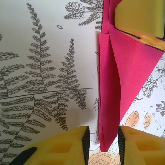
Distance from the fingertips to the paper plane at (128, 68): 54 millimeters.
